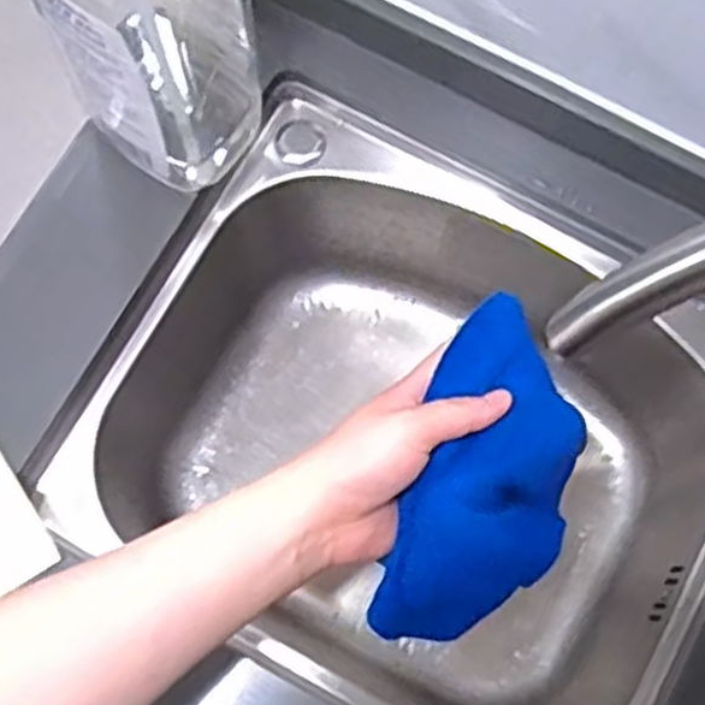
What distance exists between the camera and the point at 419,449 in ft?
1.440

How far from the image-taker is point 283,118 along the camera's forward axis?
72.2 cm

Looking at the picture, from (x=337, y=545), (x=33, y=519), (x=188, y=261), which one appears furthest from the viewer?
(x=188, y=261)

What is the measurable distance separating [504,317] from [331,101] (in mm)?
327

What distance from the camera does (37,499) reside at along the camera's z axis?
2.060 feet

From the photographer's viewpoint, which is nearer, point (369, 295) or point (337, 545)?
point (337, 545)

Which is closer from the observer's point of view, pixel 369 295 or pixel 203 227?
pixel 203 227

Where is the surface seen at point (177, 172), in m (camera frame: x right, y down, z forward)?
(-0.123, -0.126, 0.656)

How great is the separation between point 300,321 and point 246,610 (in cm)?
46.0

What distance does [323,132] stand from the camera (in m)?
0.735

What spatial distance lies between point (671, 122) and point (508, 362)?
59.7cm

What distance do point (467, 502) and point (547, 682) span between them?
0.373m

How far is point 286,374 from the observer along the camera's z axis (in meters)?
0.858

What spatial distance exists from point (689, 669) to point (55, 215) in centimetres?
54.6

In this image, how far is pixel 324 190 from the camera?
74.7 cm

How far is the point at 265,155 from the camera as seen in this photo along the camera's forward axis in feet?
2.359

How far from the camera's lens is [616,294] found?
0.346 metres

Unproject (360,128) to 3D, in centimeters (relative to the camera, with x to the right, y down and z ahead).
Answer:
(0.7, -18.4, 77.2)

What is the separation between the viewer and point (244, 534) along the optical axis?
0.416 meters

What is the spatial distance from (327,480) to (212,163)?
319 millimetres

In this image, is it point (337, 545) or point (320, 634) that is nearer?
point (337, 545)

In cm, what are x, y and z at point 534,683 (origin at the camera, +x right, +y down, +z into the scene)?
(15.4, 28.0, 75.4)

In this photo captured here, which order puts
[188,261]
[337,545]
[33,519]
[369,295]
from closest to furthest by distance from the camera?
[337,545], [33,519], [188,261], [369,295]
